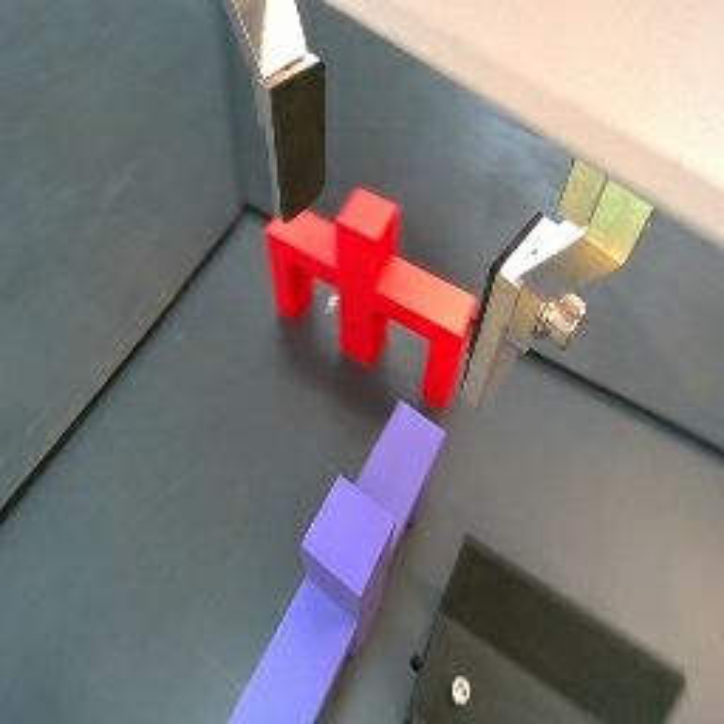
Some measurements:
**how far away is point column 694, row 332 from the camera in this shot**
About 31.2 cm from the camera.

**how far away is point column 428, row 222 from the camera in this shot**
About 37.7 cm from the camera.

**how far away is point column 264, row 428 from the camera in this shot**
About 33.0 cm from the camera.

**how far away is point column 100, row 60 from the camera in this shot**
About 34.5 cm from the camera.

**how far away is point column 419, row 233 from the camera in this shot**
About 38.2 cm from the camera.

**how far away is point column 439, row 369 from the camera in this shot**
About 31.3 cm from the camera.

